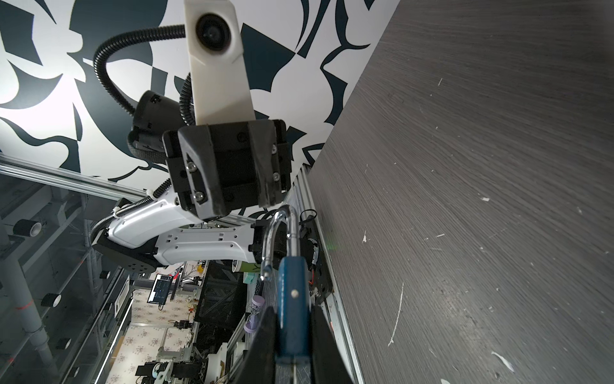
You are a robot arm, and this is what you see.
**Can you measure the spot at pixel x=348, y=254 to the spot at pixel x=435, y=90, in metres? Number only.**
0.280

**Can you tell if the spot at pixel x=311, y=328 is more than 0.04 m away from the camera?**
Yes.

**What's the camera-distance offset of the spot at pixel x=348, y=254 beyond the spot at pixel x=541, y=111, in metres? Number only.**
0.199

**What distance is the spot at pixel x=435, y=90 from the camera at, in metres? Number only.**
0.310

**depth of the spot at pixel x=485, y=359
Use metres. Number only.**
0.190

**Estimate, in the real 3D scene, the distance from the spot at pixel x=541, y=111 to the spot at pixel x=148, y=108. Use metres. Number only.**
0.374

